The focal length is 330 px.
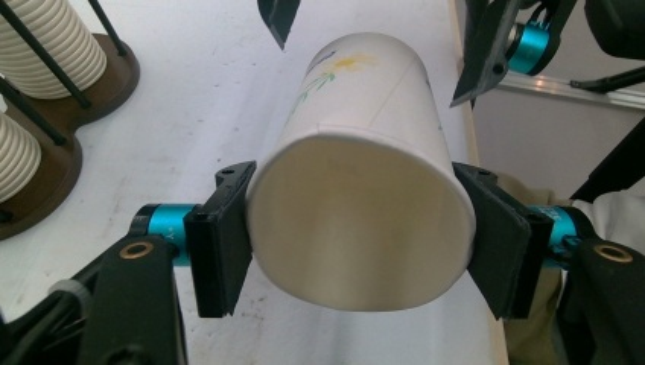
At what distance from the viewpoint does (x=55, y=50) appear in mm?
243

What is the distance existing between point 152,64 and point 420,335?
1.055ft

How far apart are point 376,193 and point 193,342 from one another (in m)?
0.174

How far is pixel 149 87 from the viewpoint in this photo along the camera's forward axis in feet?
0.974

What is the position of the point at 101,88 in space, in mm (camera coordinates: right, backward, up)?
(-188, -278, 80)

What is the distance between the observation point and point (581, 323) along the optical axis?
6.3 cm

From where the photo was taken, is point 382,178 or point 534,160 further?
point 534,160

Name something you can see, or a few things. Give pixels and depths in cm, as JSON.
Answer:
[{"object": "cup", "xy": [358, 198], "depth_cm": 7.9}, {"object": "holder", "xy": [46, 152], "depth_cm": 24.8}]

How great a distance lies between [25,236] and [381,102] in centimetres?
27.0

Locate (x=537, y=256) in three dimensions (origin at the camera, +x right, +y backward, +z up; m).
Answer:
(0.045, -0.069, -0.016)

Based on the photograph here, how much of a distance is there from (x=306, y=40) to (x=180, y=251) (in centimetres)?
30.3

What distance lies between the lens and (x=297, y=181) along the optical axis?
0.078 m

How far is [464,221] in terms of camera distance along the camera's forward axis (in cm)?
7.9

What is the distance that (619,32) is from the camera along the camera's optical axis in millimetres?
259

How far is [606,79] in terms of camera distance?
3.283ft

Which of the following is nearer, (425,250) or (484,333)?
(425,250)

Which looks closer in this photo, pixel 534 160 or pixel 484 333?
pixel 484 333

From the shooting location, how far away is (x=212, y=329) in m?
0.200
